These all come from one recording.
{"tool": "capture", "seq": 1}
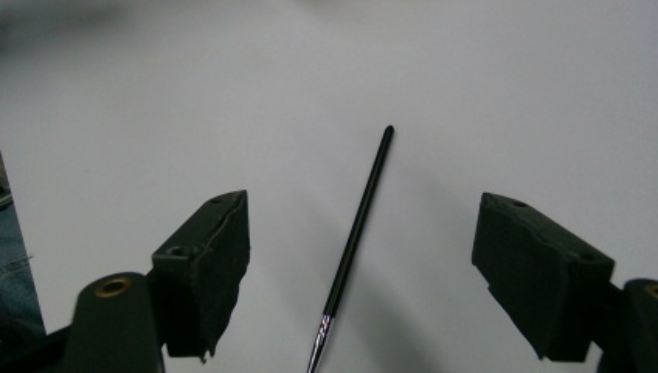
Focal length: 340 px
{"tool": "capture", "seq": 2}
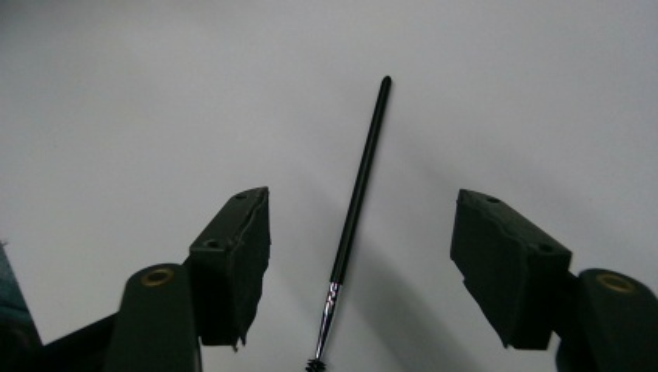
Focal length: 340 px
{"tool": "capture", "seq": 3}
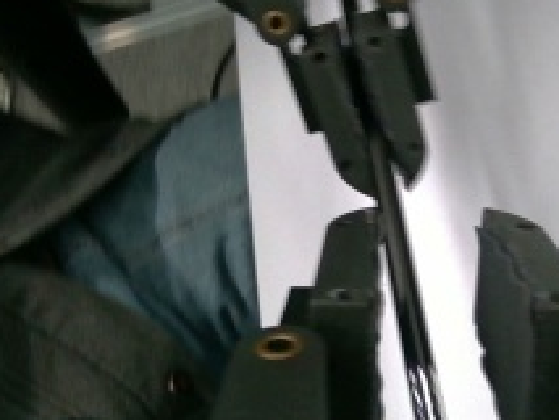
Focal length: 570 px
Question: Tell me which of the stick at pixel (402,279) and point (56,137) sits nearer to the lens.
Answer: The stick at pixel (402,279)

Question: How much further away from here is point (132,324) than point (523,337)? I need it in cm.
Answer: 23.4 centimeters

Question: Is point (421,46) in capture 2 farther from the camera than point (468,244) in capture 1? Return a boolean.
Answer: True

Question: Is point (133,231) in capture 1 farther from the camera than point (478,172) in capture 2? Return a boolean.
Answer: True

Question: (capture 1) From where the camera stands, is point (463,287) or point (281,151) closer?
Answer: Point (463,287)

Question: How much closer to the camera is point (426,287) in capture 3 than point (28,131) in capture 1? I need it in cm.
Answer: 5.2 centimeters

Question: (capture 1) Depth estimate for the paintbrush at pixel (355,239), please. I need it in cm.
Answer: 16.8 centimeters

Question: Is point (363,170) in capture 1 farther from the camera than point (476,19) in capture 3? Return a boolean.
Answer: False

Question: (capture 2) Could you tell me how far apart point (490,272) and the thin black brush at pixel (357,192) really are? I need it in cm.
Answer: 8.6 centimeters

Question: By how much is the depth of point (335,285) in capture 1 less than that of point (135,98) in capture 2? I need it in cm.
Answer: 5.2 centimeters

